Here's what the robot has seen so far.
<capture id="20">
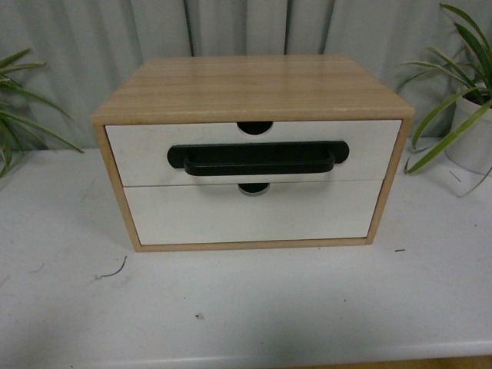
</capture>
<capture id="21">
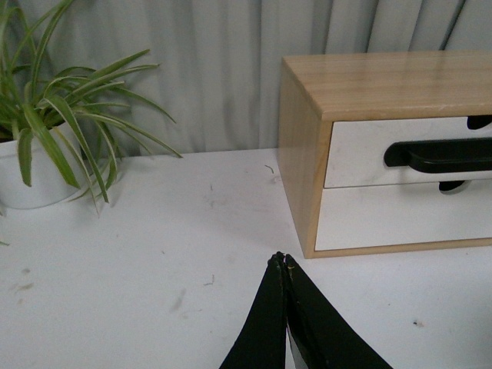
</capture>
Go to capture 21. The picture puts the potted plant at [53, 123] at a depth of 49.7 centimetres.
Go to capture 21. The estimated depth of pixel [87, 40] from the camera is 52.4 centimetres.
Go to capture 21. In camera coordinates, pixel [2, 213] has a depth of 50.8 centimetres.
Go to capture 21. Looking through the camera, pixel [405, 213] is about 37.6 centimetres away.
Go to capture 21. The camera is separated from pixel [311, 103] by 33.2 centimetres.
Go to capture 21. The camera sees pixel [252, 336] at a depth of 6.5 centimetres.
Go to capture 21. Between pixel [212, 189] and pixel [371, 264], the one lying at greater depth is pixel [212, 189].
